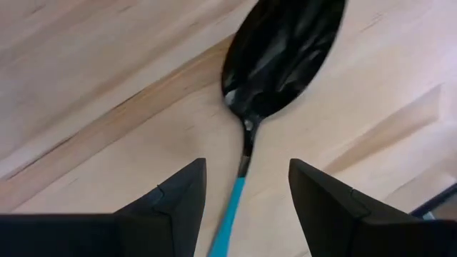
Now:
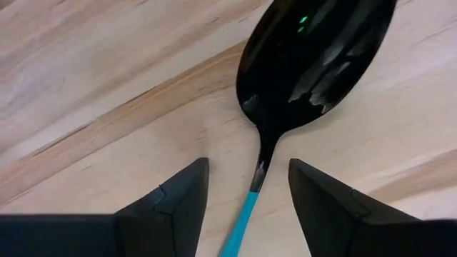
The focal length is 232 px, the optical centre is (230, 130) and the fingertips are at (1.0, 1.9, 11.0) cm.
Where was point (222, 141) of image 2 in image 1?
[208, 135]
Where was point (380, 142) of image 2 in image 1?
[336, 118]
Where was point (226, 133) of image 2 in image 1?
[211, 127]
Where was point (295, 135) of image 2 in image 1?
[272, 121]
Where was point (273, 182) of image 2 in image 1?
[257, 165]
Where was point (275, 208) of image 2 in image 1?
[259, 189]
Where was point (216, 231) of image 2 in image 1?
[207, 223]
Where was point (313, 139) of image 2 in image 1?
[286, 122]
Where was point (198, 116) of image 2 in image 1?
[184, 114]
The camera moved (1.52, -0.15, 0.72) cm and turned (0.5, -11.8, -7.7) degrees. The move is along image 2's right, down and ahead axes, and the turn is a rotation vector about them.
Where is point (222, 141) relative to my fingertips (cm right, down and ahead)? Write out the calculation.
In image 1: (208, 135)
Lens distortion: small
Without the rotation = (208, 135) rotated by (-0.5, 11.8, 7.7) degrees = (255, 137)
Disparity in x = 255 - 222 = 33 px
Pixels from centre = 255 - 230 = 25 px
Depth = (focal length * move right - pixels from centre * move ahead) / disparity = (232 * 1.52 - 25 * 0.72) / 33 = (352.64 - 18) / 33 = 334.64 / 33 = 10.1 cm
Right of the camera = (x - centre x) * depth / focal length = (222 - 230) * 10.1 / 232 = -0.3 cm
Down from the camera = (y - centre y) * depth / focal length = (141 - 130) * 10.1 / 232 = 0.5 cm
Offset = (right, down, depth) - fingertips = (-0.3, 0.5, 10.1) - (1.0, 1.9, 11.0) = (-1.3, -1.4, -0.9) cm
Would closing now pinch that exact spot? maybe
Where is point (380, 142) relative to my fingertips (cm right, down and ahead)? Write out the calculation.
In image 1: (336, 118)
Lens distortion: small
Without the rotation = (336, 118) rotated by (-0.5, 11.8, 7.7) degrees = (401, 138)
Disparity in x = 401 - 380 = 21 px
Pixels from centre = 401 - 230 = 171 px
Depth = (focal length * move right - pixels from centre * move ahead) / disparity = (232 * 1.52 - 171 * 0.72) / 21 = (352.64 - 123.12) / 21 = 229.52 / 21 = 10.9 cm
Right of the camera = (x - centre x) * depth / focal length = (380 - 230) * 10.9 / 232 = 7.0 cm
Down from the camera = (y - centre y) * depth / focal length = (142 - 130) * 10.9 / 232 = 0.6 cm
Offset = (right, down, depth) - fingertips = (7.0, 0.6, 10.9) - (1.0, 1.9, 11.0) = (6.0, -1.3, -0.1) cm
Would closing now pinch that exact spot? no
